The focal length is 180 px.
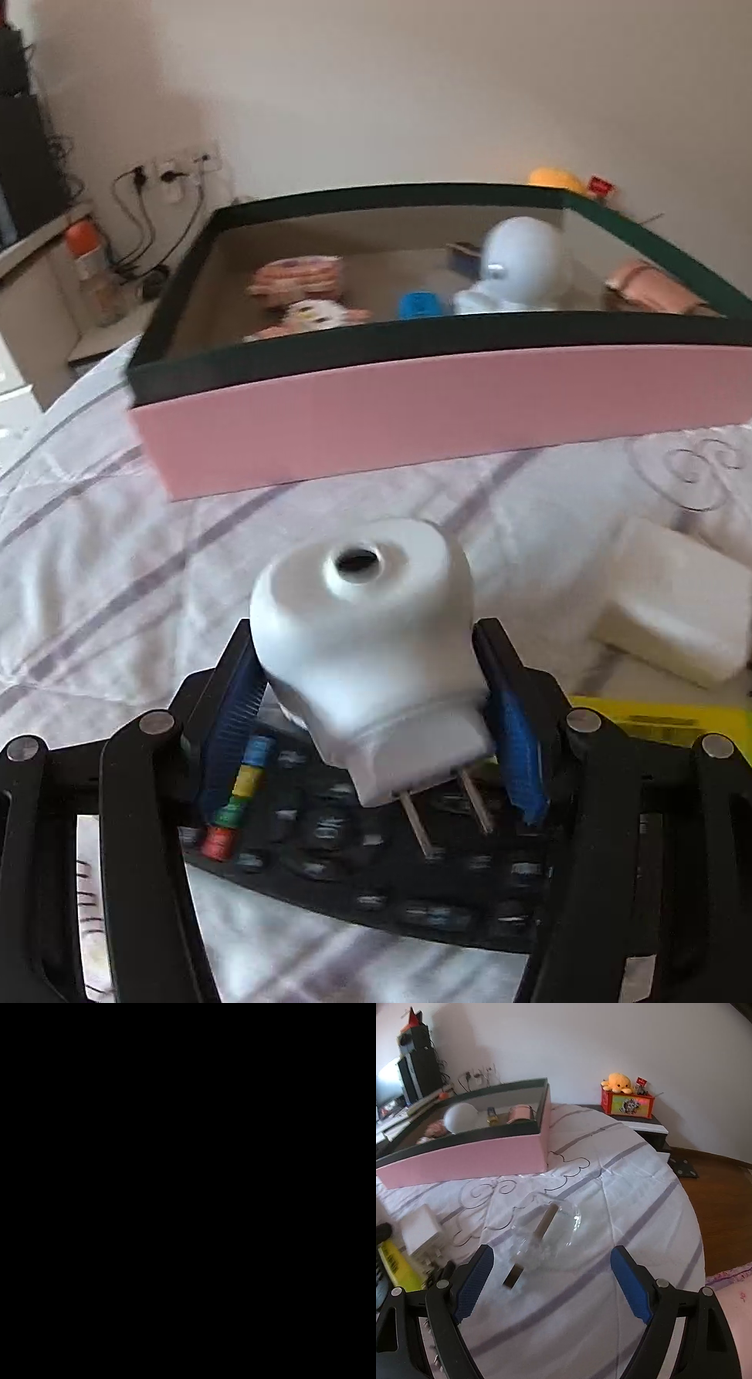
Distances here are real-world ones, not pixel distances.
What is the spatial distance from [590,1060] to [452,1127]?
3.727 ft

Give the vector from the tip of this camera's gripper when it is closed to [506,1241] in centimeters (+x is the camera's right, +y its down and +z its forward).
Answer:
(-3.6, -0.4, 0.3)

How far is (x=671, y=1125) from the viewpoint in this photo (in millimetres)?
1241

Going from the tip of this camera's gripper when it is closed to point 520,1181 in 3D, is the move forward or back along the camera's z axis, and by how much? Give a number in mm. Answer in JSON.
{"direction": "forward", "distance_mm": 51}

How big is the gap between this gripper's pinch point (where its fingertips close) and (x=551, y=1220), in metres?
0.022

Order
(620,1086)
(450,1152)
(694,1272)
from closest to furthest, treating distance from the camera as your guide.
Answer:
1. (694,1272)
2. (450,1152)
3. (620,1086)

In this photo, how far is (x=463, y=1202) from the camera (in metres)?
0.161

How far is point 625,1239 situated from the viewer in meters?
0.127

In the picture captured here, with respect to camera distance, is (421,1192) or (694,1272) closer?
(694,1272)

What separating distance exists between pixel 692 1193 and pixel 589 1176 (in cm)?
134.4

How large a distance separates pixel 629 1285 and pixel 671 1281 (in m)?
0.050

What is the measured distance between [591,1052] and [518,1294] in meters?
1.282

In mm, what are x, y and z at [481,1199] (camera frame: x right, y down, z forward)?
(-81, 8, 163)

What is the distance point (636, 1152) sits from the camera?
8.10 inches

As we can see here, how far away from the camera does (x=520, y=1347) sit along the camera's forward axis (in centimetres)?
7.4

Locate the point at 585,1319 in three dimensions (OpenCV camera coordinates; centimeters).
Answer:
(1.5, 7.8, 8.8)

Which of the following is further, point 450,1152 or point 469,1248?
point 450,1152

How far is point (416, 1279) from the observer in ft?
0.303

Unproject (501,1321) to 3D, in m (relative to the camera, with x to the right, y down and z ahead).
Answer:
(-0.038, 0.083, 0.087)

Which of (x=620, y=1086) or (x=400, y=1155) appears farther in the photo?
(x=620, y=1086)

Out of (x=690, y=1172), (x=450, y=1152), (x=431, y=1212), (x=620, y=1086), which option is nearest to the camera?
(x=431, y=1212)

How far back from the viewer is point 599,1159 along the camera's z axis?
0.195 m

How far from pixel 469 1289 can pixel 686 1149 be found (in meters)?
1.834

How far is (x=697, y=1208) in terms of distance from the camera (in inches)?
40.11

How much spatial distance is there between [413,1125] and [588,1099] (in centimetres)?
114.5

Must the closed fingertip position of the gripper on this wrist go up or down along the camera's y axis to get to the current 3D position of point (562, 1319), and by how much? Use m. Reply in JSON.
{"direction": "down", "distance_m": 0.035}

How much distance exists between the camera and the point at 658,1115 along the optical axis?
1.198 meters
